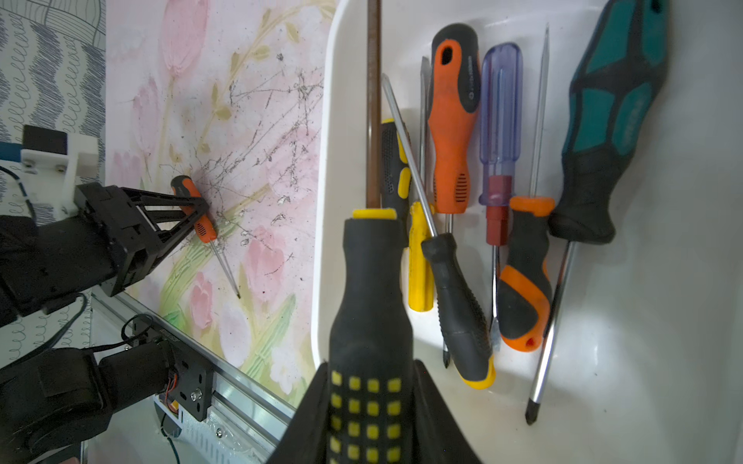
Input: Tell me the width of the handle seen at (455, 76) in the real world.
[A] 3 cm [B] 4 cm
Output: A
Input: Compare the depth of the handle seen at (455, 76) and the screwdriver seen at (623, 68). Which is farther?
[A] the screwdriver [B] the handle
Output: B
